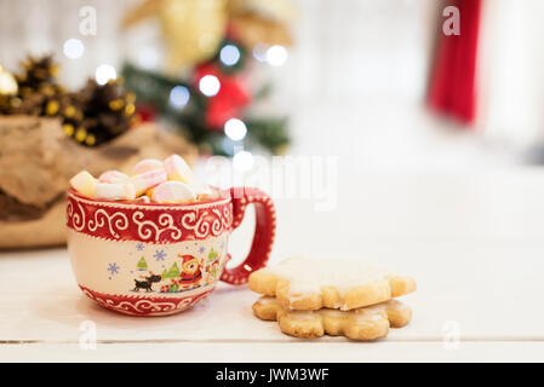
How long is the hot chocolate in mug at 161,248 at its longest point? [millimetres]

124 mm

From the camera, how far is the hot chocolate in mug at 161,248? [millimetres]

537 mm

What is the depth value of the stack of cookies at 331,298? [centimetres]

52.6 cm

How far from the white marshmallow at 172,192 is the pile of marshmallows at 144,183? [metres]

0.020 m

